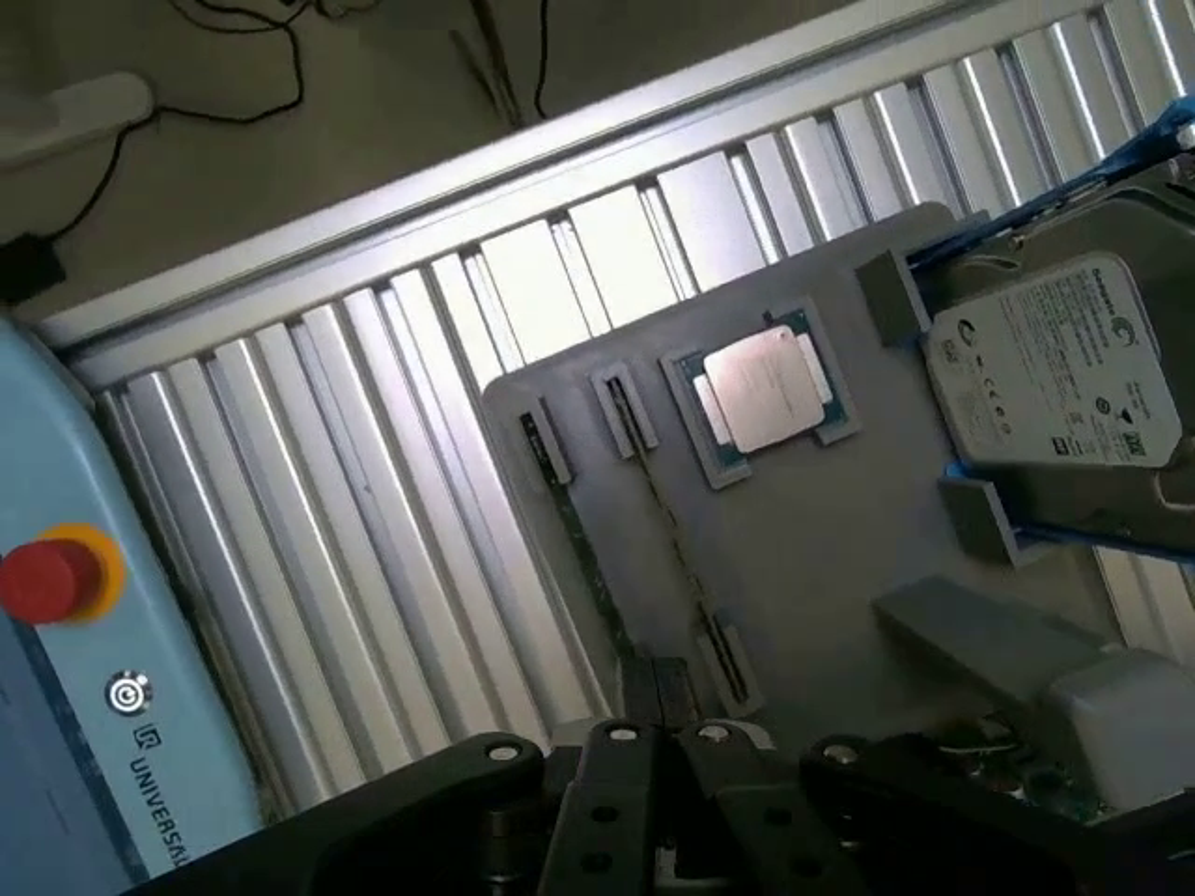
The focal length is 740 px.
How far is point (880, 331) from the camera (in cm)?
29.8
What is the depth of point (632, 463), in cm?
30.3
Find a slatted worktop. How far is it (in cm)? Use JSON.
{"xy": [376, 542], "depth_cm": 31.6}
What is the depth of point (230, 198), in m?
1.16
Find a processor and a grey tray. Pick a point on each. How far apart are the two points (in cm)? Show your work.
Processor: pixel (766, 392), depth: about 28.8 cm
Grey tray: pixel (841, 562), depth: about 30.4 cm
Gap in the image plane: about 7.7 cm
Depth gap = 30.4 - 28.8 = 1.6 cm
Total distance = sqrt(gap in the image plane^2 + depth gap^2) = sqrt(7.7^2 + 1.6^2) = 7.9 cm
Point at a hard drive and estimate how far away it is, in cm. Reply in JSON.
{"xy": [1065, 364], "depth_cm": 21.3}
